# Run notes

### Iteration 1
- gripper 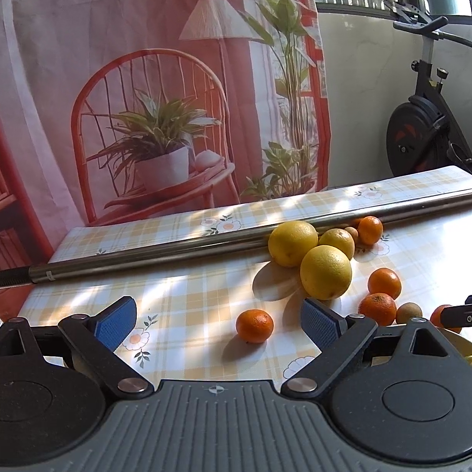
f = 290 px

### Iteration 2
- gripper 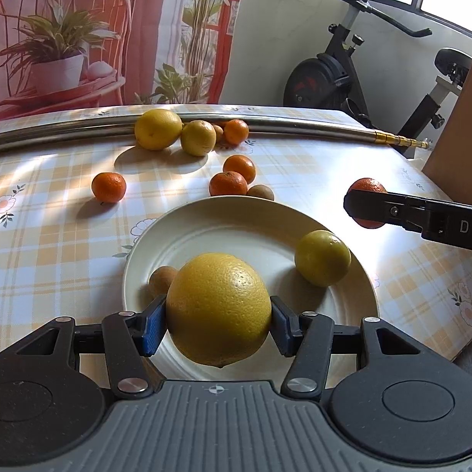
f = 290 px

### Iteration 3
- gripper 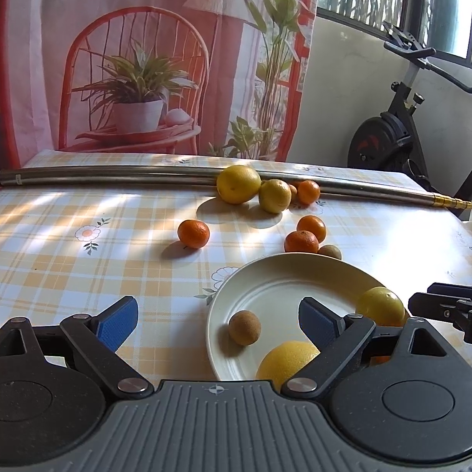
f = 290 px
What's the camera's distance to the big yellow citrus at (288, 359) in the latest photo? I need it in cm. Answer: That's 15.8 cm.
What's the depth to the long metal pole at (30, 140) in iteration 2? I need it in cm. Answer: Roughly 31.3 cm from the viewpoint.
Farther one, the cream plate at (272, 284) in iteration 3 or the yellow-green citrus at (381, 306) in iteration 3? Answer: My answer is the cream plate.
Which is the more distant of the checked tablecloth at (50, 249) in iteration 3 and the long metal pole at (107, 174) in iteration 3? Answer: the long metal pole
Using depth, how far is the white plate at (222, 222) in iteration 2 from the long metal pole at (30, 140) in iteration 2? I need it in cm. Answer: Straight line: 28.6 cm.
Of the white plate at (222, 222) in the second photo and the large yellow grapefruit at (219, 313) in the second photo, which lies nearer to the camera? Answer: The closer one is the large yellow grapefruit.
